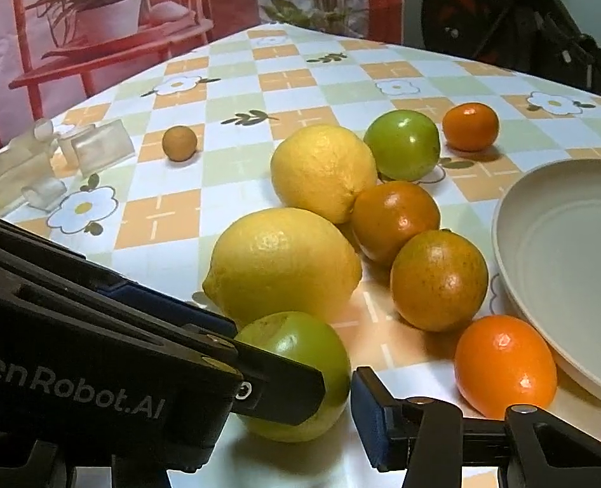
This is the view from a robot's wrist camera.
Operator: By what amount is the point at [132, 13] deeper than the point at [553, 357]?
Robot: 28.4 in
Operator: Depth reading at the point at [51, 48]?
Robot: 33.4 in
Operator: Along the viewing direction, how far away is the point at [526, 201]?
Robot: 9.9 in
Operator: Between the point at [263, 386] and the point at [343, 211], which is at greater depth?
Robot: the point at [343, 211]
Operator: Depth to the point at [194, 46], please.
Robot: 39.1 in
